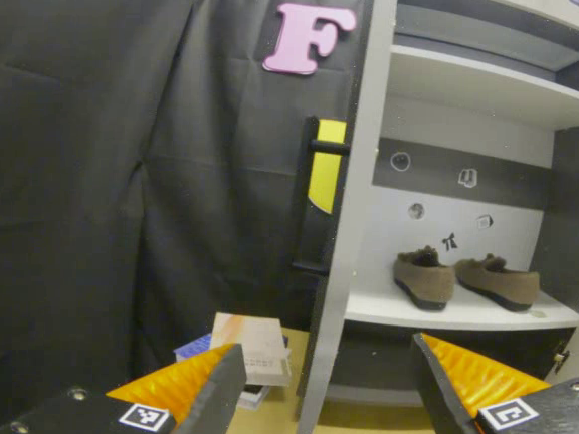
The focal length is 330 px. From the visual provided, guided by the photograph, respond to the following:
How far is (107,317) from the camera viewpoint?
0.831 meters

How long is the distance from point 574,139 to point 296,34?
35.95 inches

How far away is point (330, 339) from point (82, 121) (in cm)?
80.6

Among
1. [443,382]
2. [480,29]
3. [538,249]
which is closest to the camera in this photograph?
[443,382]

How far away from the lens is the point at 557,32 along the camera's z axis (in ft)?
1.086

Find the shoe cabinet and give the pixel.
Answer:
(489, 90)

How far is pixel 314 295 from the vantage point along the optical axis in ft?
3.297

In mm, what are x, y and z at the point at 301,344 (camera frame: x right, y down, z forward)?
(28, 457, 943)

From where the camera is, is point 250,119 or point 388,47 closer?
point 388,47

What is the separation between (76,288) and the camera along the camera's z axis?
0.719m

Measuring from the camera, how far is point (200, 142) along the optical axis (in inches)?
37.07

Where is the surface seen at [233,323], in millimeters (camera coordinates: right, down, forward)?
(-162, 346, 858)

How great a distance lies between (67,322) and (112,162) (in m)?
0.530

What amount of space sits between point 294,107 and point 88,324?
976 mm

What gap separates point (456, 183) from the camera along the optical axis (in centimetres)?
58.2

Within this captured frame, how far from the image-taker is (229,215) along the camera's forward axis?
0.968 m

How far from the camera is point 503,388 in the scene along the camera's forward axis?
0.081 m

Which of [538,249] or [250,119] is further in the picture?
[250,119]
